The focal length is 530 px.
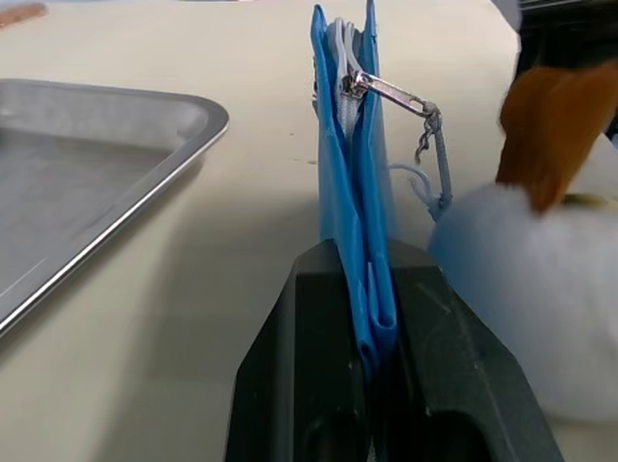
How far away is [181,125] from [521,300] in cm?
22.3

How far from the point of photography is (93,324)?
18.0 centimetres

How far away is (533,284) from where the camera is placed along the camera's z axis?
4.74 inches

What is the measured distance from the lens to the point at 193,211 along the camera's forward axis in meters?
0.238

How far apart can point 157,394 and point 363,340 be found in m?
0.108

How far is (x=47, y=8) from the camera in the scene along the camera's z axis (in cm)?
66.5

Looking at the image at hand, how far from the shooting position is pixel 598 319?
0.114 meters

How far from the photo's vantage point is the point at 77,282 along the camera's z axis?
0.200 m

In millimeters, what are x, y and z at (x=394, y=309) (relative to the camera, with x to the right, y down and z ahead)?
(11, 10, 69)

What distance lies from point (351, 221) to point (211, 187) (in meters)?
0.185

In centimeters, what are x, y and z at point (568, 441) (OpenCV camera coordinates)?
(6.7, 5.4, 13.8)

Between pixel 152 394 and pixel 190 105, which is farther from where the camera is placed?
pixel 190 105

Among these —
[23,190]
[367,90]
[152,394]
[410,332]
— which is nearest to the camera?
[410,332]

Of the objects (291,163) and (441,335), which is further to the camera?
(291,163)

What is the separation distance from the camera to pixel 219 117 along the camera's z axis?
27.0 centimetres

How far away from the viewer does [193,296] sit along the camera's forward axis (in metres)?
0.189

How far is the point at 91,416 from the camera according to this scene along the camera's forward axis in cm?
14.9

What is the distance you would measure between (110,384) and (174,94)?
7.27 inches

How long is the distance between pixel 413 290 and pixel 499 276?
60 millimetres

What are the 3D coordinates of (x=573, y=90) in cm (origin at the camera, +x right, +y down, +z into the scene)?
(5.9, -3.2, 11.5)

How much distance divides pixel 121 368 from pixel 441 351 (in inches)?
5.01

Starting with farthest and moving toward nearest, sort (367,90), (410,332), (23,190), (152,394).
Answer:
(23,190)
(152,394)
(367,90)
(410,332)
